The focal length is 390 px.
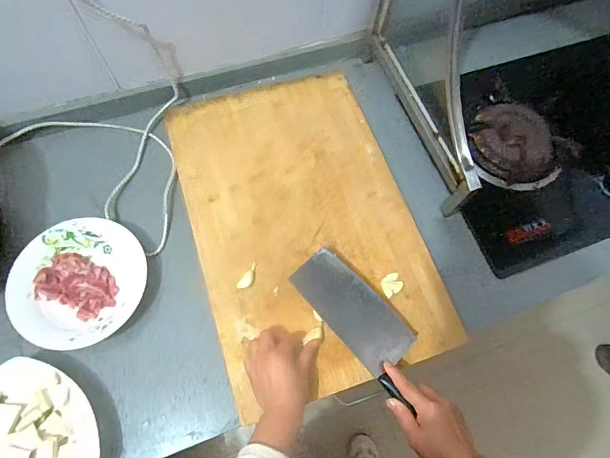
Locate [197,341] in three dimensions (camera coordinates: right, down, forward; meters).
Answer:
(-0.166, 0.173, 0.595)

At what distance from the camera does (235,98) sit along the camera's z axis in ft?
2.378

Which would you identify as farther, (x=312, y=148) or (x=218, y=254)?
(x=312, y=148)

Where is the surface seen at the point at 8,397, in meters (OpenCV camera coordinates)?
(-0.395, 0.224, 0.513)

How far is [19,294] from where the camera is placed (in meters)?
0.565

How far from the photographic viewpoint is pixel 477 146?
0.710 metres

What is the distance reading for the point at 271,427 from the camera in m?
0.457

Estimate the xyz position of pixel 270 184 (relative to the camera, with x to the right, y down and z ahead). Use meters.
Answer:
(-0.060, -0.077, 0.665)

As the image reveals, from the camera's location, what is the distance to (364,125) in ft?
2.349

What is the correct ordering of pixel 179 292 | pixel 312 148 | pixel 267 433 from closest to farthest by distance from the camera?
pixel 267 433 → pixel 179 292 → pixel 312 148

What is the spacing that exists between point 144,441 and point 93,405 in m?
0.088

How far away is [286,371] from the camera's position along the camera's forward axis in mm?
497

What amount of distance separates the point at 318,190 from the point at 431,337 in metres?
0.295

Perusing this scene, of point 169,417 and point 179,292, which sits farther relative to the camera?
point 179,292

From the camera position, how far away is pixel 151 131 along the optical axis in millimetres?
704

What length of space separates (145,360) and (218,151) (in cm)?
36.1

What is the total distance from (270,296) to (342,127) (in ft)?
1.093

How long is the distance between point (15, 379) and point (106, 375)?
0.361 feet

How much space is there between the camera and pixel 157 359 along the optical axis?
0.583 metres

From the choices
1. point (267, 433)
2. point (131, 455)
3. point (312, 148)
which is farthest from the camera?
point (312, 148)

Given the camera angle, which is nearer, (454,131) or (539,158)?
(454,131)

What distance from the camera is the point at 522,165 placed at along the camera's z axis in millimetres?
683

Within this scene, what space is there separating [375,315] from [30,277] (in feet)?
1.698
